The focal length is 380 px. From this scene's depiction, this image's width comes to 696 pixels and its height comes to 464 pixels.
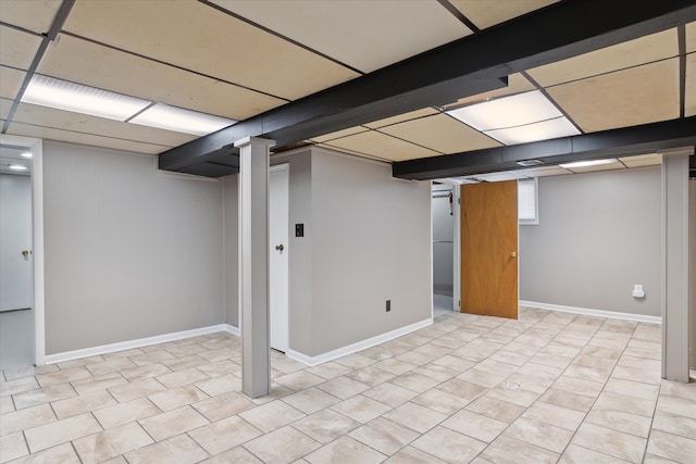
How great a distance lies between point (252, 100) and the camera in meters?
2.67

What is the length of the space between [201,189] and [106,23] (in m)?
3.60

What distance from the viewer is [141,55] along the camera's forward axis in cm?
197

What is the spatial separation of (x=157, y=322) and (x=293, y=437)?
2.95m

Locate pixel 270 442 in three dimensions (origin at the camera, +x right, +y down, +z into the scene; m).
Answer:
(-0.51, 1.38, 2.48)

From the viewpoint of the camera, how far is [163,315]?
15.6ft

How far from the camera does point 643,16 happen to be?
1397 millimetres

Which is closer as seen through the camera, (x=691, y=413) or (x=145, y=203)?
(x=691, y=413)

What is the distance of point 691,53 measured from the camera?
1.93 meters

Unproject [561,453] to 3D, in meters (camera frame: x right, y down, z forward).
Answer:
(1.32, 1.37, 2.34)

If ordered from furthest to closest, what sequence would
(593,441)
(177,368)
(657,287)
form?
(657,287), (177,368), (593,441)

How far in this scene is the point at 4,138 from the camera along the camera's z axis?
3596 mm

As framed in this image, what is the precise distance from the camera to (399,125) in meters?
3.13

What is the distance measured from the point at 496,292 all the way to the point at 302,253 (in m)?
3.51

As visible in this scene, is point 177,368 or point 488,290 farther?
point 488,290

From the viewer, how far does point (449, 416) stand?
2812 millimetres

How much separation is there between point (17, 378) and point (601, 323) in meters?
7.04

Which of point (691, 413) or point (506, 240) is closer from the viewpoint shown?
point (691, 413)

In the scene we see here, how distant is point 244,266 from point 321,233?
103 cm

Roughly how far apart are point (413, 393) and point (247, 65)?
2.78 metres

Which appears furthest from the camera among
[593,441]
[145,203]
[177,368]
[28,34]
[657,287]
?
[657,287]

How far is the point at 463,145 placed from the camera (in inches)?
152

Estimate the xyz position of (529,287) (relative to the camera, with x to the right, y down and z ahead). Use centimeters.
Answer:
(317, 97, 663)
